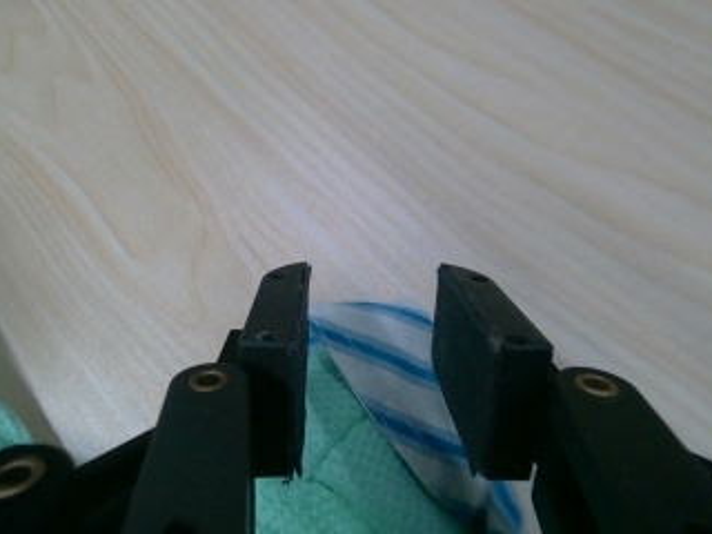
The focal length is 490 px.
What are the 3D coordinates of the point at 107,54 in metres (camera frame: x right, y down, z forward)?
(-0.102, -0.088, 0.192)

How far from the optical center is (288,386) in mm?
74

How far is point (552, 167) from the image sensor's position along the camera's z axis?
16.4 cm

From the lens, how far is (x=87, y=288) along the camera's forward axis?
14.8 centimetres

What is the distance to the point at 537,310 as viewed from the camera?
14.4 cm

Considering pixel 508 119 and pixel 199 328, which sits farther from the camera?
pixel 508 119

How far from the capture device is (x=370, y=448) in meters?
0.11

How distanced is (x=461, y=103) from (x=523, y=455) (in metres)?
0.13

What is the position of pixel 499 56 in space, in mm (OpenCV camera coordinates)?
(54, -79, 185)

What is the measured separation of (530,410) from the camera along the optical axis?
7.4 centimetres

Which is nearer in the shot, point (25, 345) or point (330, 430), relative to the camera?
point (330, 430)

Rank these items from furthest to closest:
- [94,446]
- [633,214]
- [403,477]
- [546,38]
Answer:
[546,38] → [633,214] → [94,446] → [403,477]

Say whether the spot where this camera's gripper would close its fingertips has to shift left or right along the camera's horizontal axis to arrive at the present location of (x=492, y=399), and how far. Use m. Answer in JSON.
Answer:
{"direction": "right", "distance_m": 0.019}

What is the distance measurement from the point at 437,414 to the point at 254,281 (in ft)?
0.22

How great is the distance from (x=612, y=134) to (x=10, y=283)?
8.14 inches

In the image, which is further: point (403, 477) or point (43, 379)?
point (43, 379)

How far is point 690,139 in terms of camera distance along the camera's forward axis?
0.17m

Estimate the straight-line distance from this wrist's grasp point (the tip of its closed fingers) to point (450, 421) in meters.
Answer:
0.05

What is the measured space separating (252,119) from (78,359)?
100 mm

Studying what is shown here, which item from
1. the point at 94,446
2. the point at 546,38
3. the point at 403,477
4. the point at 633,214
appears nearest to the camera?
the point at 403,477

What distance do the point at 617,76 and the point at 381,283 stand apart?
118mm

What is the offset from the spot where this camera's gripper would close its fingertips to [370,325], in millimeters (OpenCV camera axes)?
(3, 11, 30)

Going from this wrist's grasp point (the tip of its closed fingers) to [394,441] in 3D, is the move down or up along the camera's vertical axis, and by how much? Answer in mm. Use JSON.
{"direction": "down", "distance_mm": 37}

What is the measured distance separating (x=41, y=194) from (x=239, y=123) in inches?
2.94

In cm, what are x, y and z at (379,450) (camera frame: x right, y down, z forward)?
(0.5, 4.0, 10.6)

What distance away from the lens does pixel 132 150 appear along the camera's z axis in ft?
0.56

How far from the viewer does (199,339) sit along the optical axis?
14.1 cm
